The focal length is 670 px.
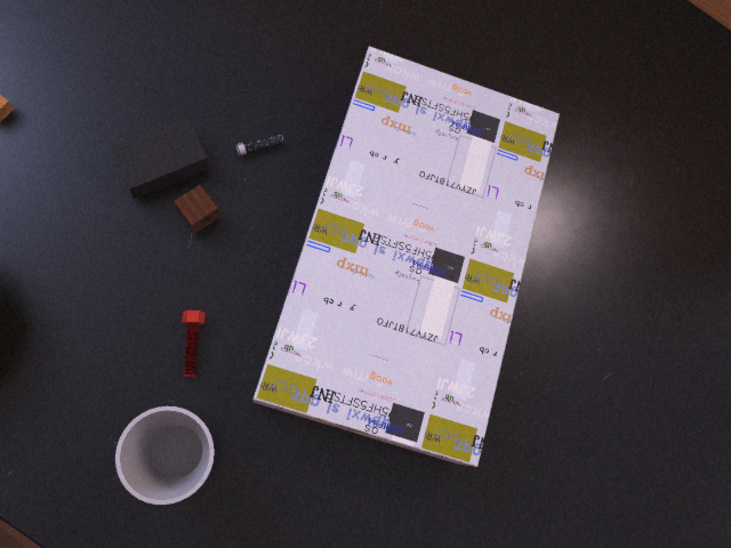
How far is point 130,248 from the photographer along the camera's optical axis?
1.866 ft

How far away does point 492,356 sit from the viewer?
54.0cm

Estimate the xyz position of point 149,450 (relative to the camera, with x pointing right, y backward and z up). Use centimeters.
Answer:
(-16.9, -52.8, -13.8)

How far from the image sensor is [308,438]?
55.7cm

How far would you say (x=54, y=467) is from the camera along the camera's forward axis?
52.2 cm

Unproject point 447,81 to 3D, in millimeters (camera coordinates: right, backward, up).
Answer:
(71, -590, 168)

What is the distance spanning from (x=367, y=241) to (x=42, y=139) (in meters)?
0.293

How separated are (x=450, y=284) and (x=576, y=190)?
0.625 ft

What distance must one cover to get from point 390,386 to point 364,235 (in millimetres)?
122

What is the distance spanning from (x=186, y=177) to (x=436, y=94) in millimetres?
230

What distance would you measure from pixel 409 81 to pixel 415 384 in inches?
10.21

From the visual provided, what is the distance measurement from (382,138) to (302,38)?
15.0cm

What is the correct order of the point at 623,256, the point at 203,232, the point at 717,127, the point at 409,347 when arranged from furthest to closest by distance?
the point at 717,127, the point at 623,256, the point at 203,232, the point at 409,347

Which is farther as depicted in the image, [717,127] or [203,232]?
[717,127]

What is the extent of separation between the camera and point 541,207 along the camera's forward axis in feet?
2.099

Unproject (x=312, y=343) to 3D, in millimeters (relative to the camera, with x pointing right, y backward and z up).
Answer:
(-41, -519, -53)

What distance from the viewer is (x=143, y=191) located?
0.572 m

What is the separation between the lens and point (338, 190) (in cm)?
55.1

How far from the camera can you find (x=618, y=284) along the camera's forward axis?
0.635 m

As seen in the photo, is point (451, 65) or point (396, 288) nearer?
point (396, 288)

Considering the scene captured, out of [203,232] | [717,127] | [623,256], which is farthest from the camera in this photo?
[717,127]

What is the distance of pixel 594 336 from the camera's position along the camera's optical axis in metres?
0.619

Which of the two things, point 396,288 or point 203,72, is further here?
point 203,72
